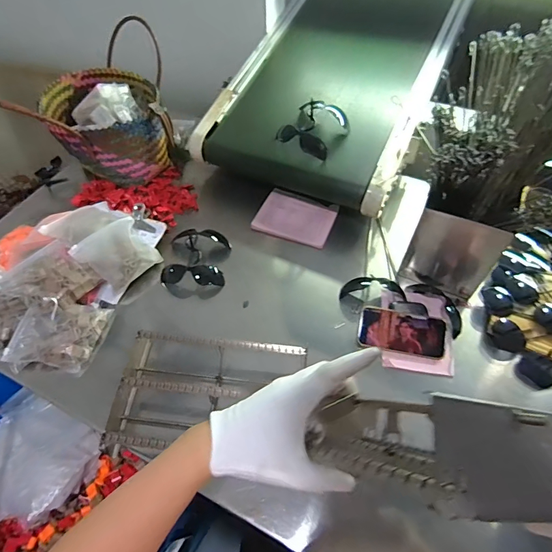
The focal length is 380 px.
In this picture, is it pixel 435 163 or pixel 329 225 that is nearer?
pixel 435 163

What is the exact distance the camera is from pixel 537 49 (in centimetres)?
54.9

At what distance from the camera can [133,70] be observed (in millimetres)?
905

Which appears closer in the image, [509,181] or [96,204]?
[509,181]

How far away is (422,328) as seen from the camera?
2.338ft

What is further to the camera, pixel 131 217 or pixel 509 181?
pixel 131 217

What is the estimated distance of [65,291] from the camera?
738 mm

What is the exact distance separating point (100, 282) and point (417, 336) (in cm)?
63.1

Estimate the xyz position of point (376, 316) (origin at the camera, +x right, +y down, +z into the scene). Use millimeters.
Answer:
(188, 76, 721)

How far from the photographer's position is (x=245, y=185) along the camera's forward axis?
96.3 centimetres

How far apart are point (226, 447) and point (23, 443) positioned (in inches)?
26.37

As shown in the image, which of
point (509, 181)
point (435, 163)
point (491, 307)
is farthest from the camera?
point (491, 307)

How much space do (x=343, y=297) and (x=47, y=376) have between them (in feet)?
1.970

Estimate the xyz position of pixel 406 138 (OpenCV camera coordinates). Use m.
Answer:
(0.290, -0.308, 0.858)

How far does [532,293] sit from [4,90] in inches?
78.86

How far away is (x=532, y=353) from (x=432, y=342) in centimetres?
18.9

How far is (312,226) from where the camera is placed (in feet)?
2.942

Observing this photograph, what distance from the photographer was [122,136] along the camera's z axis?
861mm

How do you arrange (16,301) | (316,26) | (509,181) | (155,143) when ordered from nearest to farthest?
(509,181)
(16,301)
(155,143)
(316,26)

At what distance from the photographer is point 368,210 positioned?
0.826 metres

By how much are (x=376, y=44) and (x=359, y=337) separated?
35.69 inches

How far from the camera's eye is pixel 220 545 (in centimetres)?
121.7

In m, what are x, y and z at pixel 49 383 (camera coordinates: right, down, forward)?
(-0.432, 0.205, 0.736)
